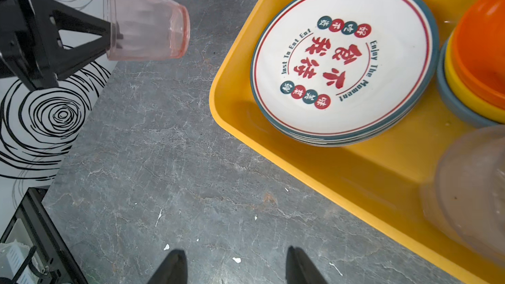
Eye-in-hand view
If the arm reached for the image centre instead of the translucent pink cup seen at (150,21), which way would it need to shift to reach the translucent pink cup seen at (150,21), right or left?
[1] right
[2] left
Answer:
[2]
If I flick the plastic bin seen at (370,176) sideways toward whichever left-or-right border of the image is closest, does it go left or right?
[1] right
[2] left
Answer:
[1]
